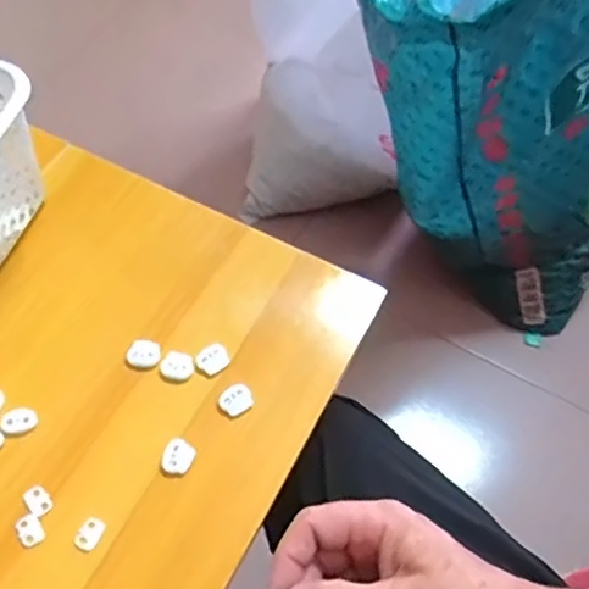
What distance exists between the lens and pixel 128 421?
1.539 ft

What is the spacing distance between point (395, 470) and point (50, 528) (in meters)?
0.257

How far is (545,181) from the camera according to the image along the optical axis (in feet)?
2.878

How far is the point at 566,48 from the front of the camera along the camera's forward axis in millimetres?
740

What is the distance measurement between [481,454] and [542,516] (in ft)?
0.470

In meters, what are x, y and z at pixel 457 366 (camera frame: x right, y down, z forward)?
(0.264, 0.116, 1.092)

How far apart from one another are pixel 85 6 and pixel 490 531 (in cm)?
174.9

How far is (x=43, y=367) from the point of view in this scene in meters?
0.485

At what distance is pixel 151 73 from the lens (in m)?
1.865

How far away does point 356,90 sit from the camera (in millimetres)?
1007

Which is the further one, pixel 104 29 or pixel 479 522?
pixel 104 29

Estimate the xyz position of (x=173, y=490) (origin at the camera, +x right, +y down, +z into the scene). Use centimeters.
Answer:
(-8.3, 13.5, 46.6)

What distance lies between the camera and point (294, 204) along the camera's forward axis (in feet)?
3.738

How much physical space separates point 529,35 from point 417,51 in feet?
0.414

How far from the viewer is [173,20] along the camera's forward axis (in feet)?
5.800

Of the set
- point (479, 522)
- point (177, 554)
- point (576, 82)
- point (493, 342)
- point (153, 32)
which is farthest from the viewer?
point (153, 32)

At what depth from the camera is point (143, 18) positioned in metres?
1.804

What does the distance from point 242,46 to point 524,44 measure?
112.4cm

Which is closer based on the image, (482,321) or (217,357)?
(217,357)

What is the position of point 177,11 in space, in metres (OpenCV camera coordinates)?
(-0.296, -0.715, 1.750)

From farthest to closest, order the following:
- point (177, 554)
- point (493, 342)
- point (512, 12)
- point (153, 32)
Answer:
point (153, 32)
point (493, 342)
point (512, 12)
point (177, 554)

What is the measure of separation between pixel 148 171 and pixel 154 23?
39.6cm
